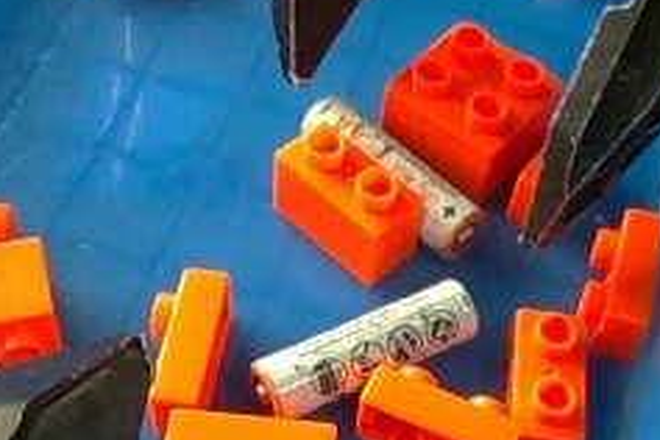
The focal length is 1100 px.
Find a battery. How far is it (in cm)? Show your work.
Location: (327, 368)
Opposite edges: (261, 395), (474, 305)
Apparent size = sqrt((474 - 261)^2 + (395 - 305)^2) = 231 px
Actual size ≈ 4.5 cm
Depth = focal length * actual size / apparent size = 1100 * 4.5 / 231 = 21.4 cm
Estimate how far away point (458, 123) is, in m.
0.234
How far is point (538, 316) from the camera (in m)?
0.220
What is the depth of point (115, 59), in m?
0.256
